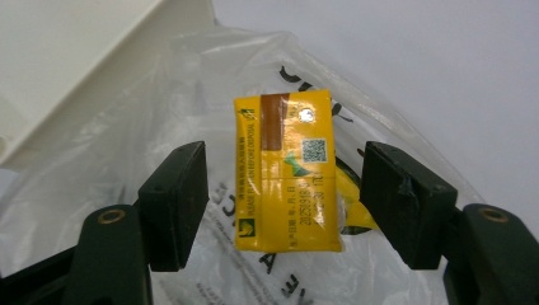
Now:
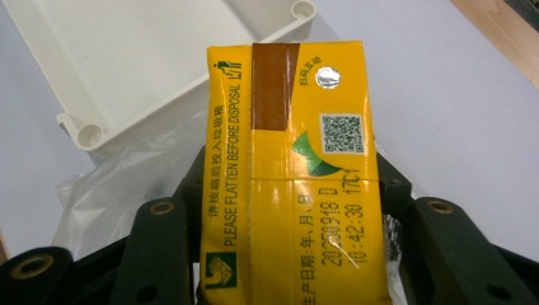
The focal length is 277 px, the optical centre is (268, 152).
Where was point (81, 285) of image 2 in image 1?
on the gripper
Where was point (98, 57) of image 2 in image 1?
[23, 71]
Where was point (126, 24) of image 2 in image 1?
[44, 28]
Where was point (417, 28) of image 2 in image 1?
out of view
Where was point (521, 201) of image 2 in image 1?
[520, 97]
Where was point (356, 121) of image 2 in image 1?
moved
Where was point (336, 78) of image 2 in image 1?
moved
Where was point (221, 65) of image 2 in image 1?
moved
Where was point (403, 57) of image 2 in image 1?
out of view
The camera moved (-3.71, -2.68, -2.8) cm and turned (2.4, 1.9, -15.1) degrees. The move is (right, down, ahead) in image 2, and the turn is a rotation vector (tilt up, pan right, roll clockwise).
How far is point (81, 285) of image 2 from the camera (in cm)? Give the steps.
In image 1: it moves with the camera, so can't triangulate
Depth by eye ≈ 6.2 cm
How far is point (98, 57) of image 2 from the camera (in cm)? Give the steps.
In image 1: (23, 71)
Lens distortion: small
Corrected for the turn = (23, 71) rotated by (-2.4, -1.9, 15.1) degrees = (39, 19)
Disparity in x = 39 − 98 = -59 px
Pixels from centre = 39 − 268 = -229 px
Depth = (focal length × move right − pixels from centre × move ahead) ÷ disparity = (277 × (-3.71) − (-229) × (-2.8)) ÷ (-59) = (-1027.67 − 641.2) ÷ (-59) = -1668.87 ÷ (-59) = 28.3 cm
